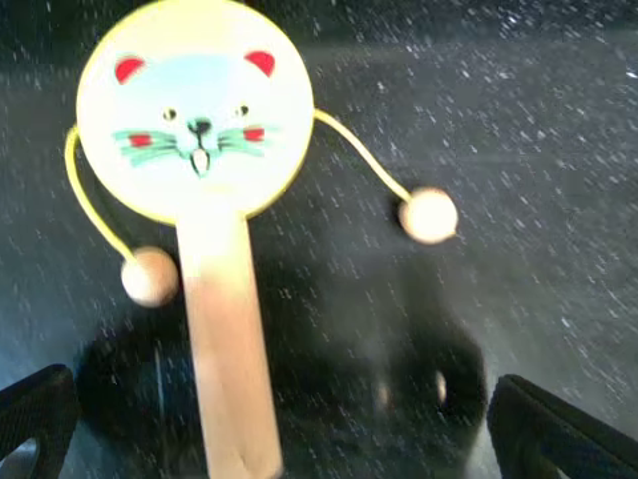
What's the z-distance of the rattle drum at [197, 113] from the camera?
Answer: 0.079 m.
